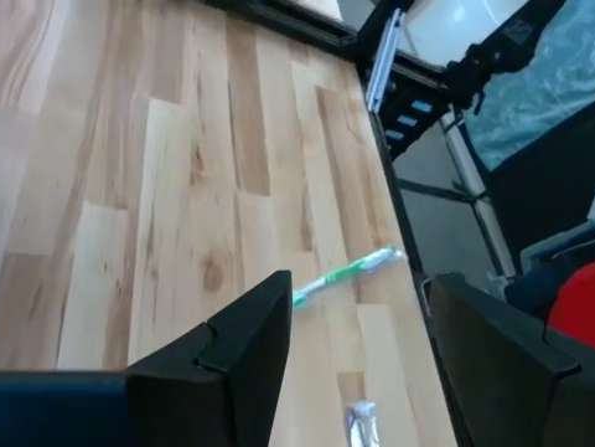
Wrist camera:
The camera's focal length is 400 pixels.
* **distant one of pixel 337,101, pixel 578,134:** pixel 578,134
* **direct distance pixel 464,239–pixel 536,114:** 2.6 feet
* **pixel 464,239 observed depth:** 6.8 feet
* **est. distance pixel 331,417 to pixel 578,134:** 7.0 feet
